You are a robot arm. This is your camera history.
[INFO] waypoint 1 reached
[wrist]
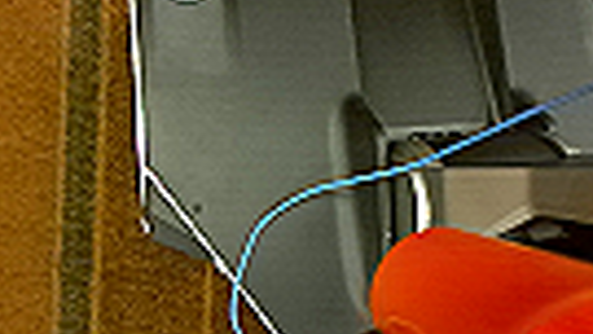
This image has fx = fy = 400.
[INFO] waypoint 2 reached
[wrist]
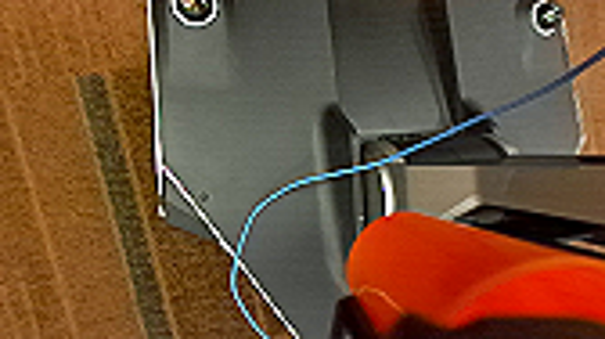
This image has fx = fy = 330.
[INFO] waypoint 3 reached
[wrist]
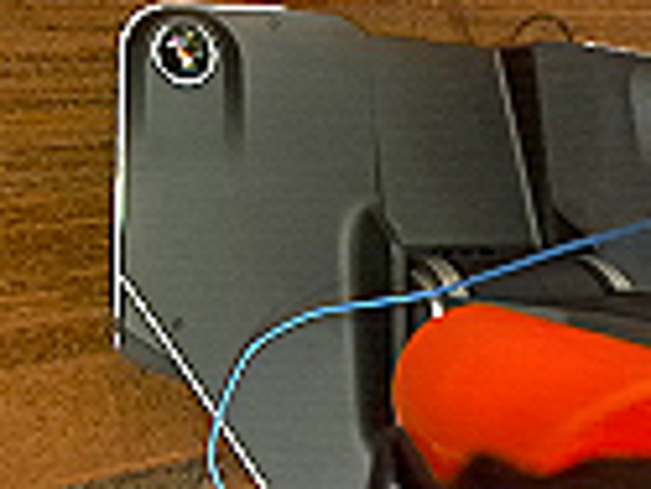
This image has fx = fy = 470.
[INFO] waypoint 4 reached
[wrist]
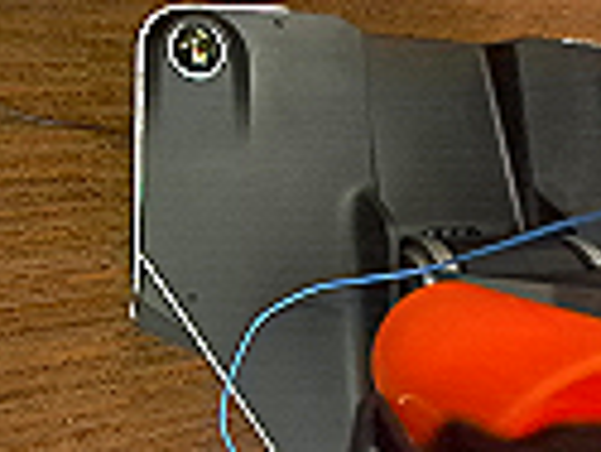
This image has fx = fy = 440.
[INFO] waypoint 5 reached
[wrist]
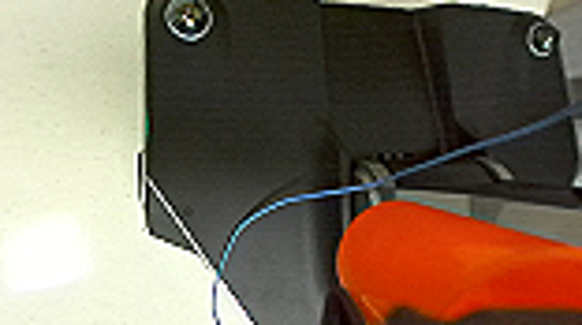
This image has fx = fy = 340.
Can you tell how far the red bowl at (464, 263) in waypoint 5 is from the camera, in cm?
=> 10.5
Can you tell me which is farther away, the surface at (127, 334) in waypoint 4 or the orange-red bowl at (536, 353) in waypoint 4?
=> surface at (127, 334) in waypoint 4
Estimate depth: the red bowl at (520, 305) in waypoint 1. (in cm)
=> 9.3
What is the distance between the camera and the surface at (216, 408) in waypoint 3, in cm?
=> 37.5
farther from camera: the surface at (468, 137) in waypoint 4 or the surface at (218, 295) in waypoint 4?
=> surface at (468, 137) in waypoint 4
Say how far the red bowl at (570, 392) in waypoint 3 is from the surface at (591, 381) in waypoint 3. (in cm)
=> 0.6
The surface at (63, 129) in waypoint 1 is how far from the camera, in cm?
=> 64.8
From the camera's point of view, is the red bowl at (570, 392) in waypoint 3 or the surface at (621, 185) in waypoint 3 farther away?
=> surface at (621, 185) in waypoint 3
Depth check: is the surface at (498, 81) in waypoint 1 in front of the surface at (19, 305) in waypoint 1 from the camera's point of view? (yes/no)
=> Yes
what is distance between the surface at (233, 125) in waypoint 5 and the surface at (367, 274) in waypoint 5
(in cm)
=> 31.2
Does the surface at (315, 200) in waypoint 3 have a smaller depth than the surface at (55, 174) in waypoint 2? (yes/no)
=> Yes
